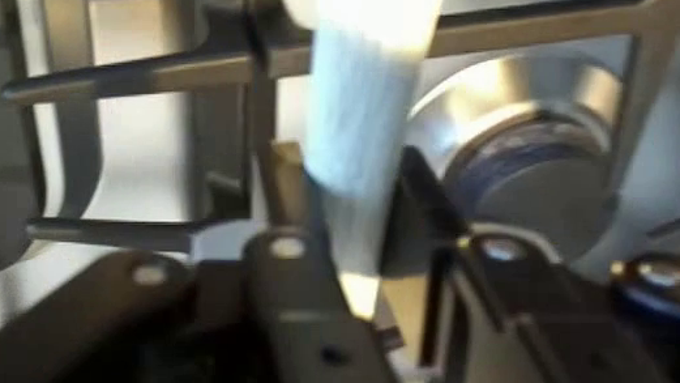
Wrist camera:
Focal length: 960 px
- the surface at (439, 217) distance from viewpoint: 145 millimeters
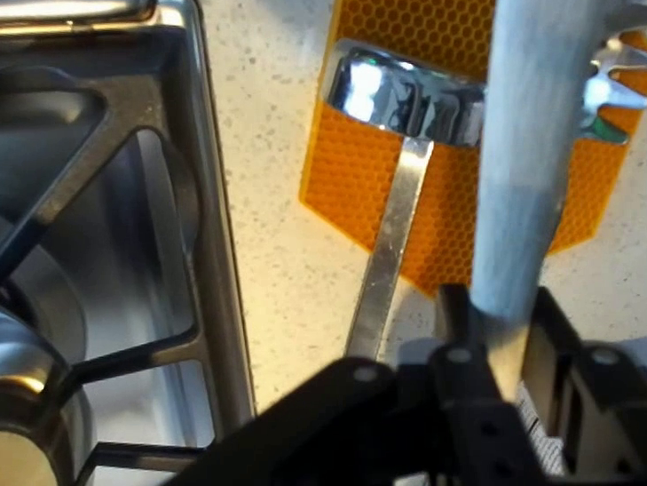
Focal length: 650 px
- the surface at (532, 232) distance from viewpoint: 141 millimeters
